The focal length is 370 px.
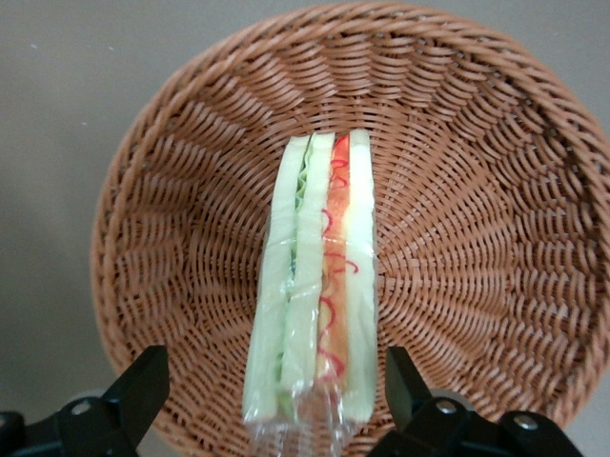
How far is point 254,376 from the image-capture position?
0.140m

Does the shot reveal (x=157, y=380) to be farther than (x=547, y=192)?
No

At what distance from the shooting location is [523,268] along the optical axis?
0.772 feet

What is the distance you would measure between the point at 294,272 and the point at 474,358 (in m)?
0.167

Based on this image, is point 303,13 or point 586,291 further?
point 586,291

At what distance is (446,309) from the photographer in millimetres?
241

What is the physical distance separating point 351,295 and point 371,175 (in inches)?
2.67

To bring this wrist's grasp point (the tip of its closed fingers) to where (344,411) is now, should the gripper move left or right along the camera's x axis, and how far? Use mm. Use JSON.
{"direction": "right", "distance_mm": 26}

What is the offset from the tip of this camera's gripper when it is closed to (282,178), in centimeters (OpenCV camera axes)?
(-0.1, -8.1, 2.8)

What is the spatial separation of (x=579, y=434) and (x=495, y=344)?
0.106 m

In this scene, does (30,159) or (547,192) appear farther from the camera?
(30,159)

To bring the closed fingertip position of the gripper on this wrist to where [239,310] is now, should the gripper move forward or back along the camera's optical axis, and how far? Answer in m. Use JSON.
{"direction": "forward", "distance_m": 0.083}

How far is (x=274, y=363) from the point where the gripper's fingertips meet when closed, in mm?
24

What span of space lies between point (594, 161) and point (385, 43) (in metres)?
0.121

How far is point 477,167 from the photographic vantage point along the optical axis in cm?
22.8

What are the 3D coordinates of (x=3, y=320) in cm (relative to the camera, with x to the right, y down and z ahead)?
(-21.8, 6.2, 26.3)

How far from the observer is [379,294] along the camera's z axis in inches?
9.53

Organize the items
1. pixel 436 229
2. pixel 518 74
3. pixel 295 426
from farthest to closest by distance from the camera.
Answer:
1. pixel 436 229
2. pixel 518 74
3. pixel 295 426

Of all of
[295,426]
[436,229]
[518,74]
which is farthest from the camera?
[436,229]

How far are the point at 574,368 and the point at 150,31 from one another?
12.67 inches

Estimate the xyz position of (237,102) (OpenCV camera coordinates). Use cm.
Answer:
(-3.9, -7.3, 20.5)

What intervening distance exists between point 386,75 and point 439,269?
0.402 feet

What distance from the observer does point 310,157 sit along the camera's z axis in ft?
0.648

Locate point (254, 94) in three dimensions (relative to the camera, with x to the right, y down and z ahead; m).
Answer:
(-0.029, -0.078, 0.206)

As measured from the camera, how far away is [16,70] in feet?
0.763

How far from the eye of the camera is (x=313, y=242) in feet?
0.544

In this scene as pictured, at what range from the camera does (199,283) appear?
24.6 centimetres
